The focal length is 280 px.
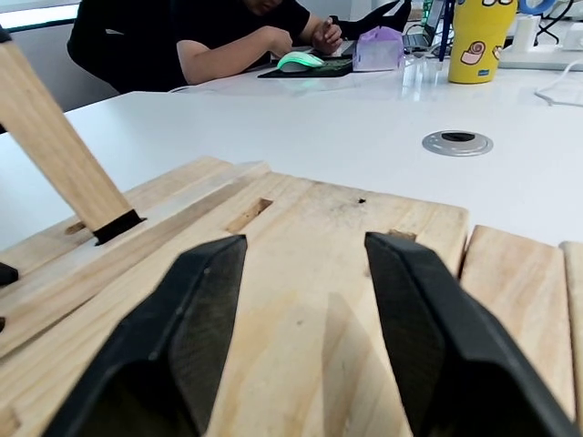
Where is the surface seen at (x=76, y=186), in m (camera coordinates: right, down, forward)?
(-0.113, -0.024, 0.143)

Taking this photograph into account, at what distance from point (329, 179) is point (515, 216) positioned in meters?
0.127

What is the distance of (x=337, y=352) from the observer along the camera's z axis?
9.2cm

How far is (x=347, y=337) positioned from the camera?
96 millimetres

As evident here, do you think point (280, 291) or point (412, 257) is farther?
point (280, 291)

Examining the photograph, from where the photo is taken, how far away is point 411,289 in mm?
64

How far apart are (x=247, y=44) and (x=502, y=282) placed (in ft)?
2.735

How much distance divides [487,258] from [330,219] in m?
0.073

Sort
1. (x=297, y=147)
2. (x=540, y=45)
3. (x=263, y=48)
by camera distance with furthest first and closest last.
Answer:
(x=263, y=48) > (x=540, y=45) > (x=297, y=147)

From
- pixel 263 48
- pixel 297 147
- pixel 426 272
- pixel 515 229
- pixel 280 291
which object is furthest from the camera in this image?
pixel 263 48

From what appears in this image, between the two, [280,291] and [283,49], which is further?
[283,49]

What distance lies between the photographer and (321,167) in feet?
0.821

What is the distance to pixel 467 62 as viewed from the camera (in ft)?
1.368

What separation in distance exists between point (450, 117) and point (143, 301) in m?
0.362

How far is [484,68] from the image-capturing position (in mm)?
414

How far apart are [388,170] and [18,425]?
9.79 inches

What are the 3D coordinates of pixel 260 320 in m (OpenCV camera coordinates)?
(-0.013, 0.034, 0.104)

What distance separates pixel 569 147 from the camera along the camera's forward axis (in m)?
0.229

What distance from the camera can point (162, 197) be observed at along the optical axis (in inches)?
8.01

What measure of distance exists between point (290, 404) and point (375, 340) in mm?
34

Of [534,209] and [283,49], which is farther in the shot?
[283,49]

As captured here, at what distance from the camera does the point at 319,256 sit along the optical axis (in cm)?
12.7

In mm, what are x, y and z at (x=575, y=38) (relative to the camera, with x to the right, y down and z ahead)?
(428, -296, 403)
